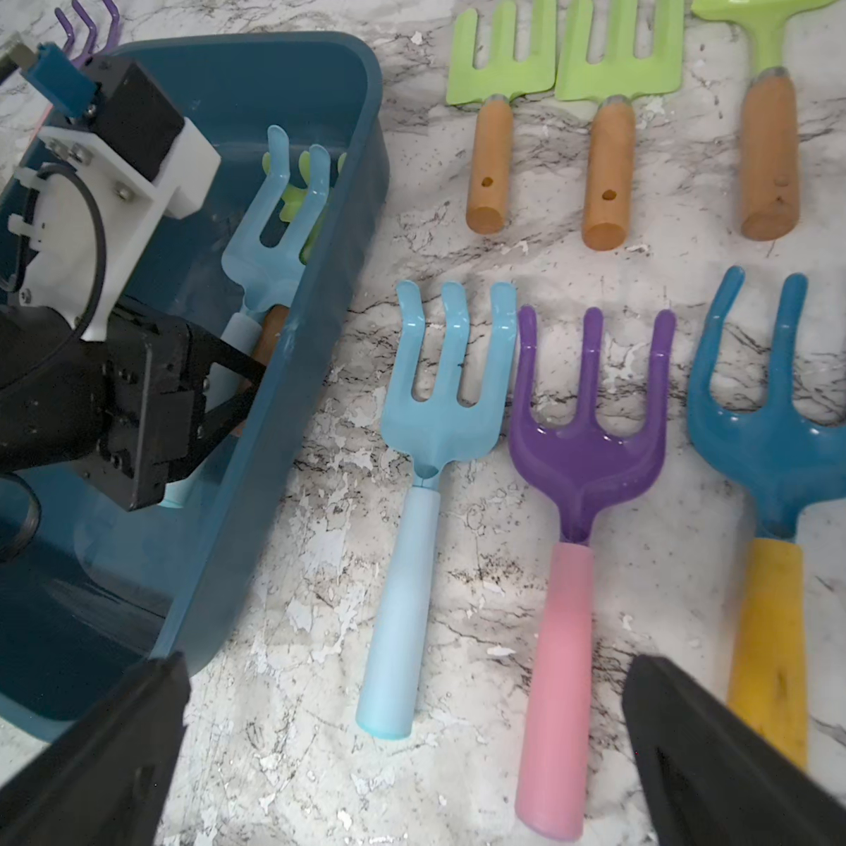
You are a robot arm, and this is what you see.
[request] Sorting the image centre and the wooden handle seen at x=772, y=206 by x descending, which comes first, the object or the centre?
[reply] the object
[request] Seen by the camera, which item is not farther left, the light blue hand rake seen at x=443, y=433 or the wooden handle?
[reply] the wooden handle
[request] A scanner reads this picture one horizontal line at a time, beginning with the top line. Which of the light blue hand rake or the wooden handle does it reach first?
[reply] the wooden handle
